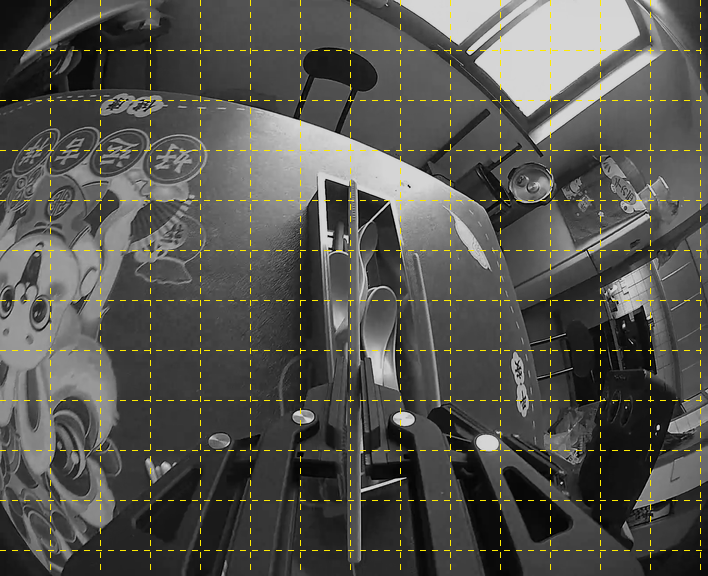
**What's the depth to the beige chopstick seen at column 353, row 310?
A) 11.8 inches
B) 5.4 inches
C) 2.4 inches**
B)

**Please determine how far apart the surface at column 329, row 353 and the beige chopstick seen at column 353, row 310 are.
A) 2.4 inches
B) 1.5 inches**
A)

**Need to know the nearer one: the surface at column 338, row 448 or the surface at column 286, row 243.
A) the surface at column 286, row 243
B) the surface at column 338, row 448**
B)

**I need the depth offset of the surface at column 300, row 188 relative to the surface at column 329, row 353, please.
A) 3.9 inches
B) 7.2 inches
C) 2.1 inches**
A)

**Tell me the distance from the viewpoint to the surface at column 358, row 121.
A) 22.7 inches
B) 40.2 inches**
B)

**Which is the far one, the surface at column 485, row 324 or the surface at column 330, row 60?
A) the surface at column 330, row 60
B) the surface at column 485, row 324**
A)

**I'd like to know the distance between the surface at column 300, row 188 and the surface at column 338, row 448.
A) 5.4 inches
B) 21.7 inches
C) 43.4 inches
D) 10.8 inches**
D)

